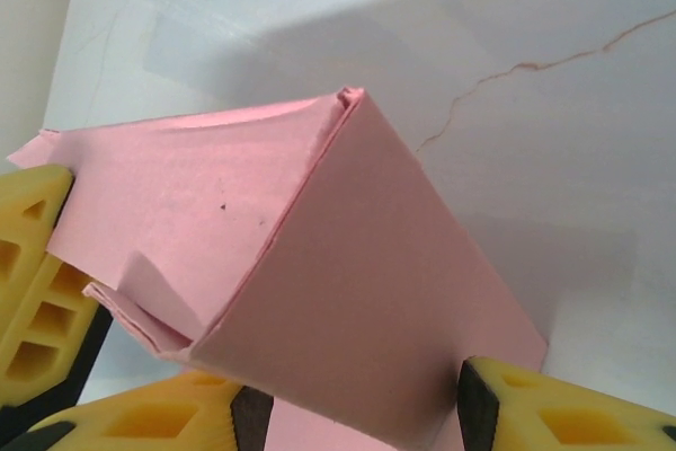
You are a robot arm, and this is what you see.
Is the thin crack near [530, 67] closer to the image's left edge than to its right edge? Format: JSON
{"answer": "no"}
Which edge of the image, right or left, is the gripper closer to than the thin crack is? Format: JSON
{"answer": "left"}
